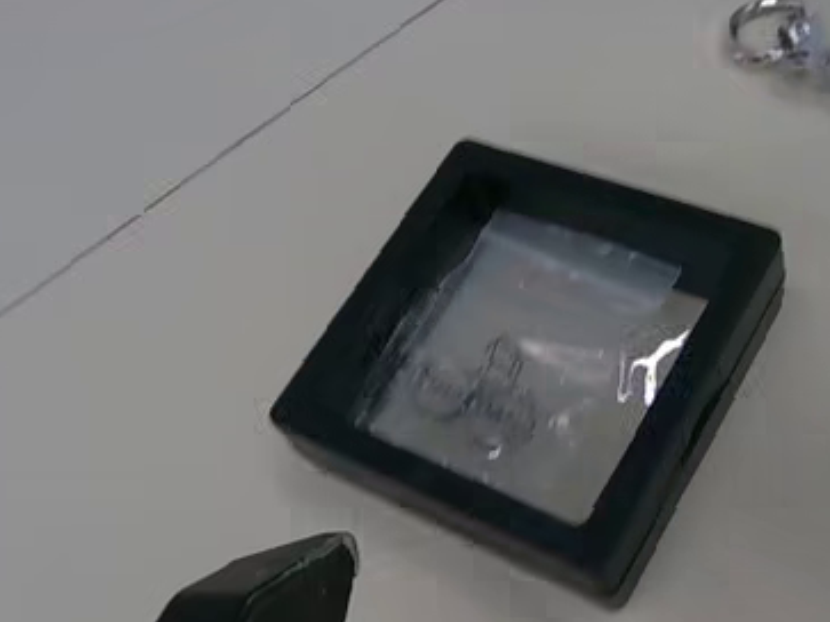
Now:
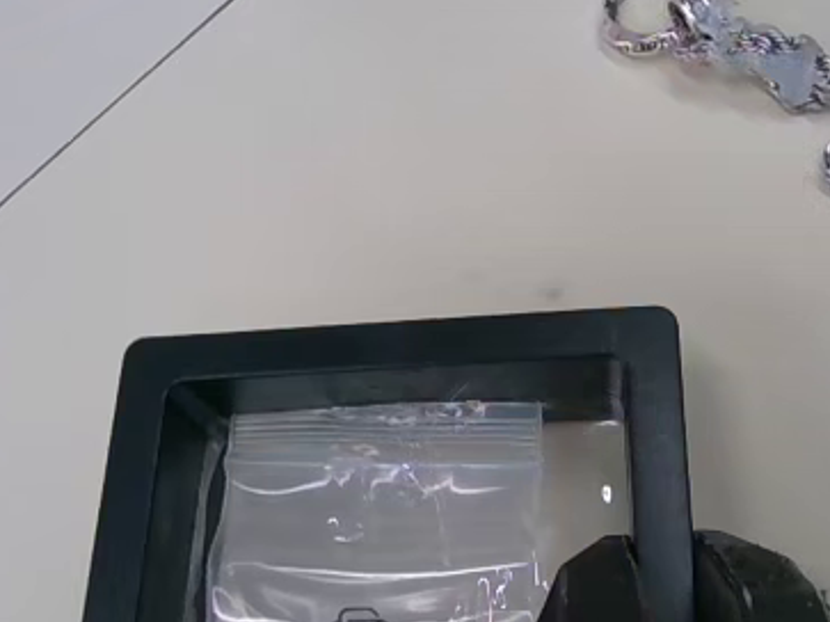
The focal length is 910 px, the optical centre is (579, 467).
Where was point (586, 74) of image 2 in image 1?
[710, 75]
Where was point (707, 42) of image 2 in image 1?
[805, 57]
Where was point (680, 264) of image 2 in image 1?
[772, 210]
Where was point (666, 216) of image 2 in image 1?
[764, 177]
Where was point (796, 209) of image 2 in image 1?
out of view
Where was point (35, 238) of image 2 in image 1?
[272, 163]
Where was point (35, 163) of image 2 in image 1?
[273, 109]
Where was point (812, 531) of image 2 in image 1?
out of view
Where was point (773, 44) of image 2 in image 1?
out of view
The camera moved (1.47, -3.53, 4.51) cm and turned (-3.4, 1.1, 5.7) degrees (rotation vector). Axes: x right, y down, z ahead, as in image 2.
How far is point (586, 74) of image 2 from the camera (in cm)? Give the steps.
In image 1: (710, 75)
Lens distortion: small
With the camera's turn undone = (710, 75) rotated by (3.4, -1.1, -5.7) degrees = (652, 0)
Shift in y = 0 - 74 = -74 px
Pixels from centre = 0 - 467 = -467 px
Depth = (focal length * move down - pixels from centre * move ahead) / shift = (910 * (-3.53) - (-467) * 4.51) / (-74) = (-3212.3 - (-2106.17)) / (-74) = -1106.13 / (-74) = 14.9 cm
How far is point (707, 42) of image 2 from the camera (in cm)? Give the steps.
In image 1: (805, 57)
Lens distortion: small
With the camera's turn undone = (805, 57) rotated by (3.4, -1.1, -5.7) degrees = (747, -28)
Shift in y = -28 - 42 = -70 px
Pixels from centre = -28 - 467 = -495 px
Depth = (focal length * move down - pixels from centre * move ahead) / shift = (910 * (-3.53) - (-495) * 4.51) / (-70) = (-3212.3 - (-2232.45)) / (-70) = -979.85 / (-70) = 14.0 cm
